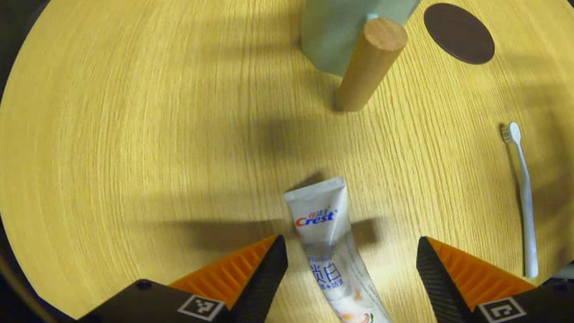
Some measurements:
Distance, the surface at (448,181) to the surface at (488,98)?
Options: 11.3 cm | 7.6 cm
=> 11.3 cm
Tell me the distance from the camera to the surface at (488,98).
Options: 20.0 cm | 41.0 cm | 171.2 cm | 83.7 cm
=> 20.0 cm
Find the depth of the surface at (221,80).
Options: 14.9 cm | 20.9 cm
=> 20.9 cm
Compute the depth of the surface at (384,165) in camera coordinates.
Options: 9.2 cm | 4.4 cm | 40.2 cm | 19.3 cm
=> 19.3 cm
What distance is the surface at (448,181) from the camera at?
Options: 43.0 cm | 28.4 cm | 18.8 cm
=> 18.8 cm
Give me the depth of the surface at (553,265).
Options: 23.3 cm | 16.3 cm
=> 16.3 cm
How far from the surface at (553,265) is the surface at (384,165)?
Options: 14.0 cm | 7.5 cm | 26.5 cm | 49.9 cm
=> 26.5 cm
